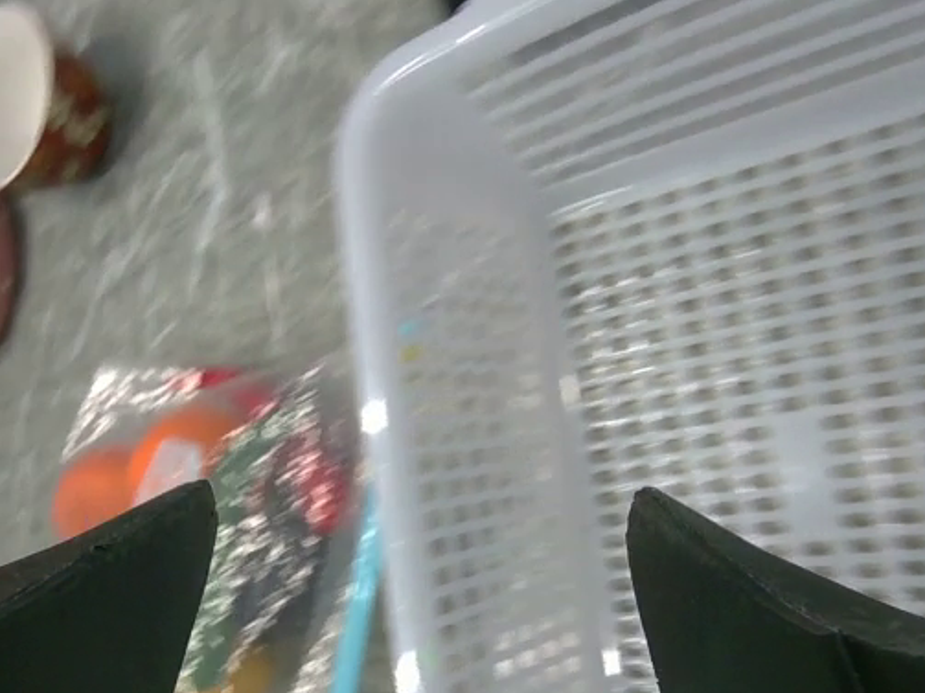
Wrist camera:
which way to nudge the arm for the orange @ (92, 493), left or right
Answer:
left
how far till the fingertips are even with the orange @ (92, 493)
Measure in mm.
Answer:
145
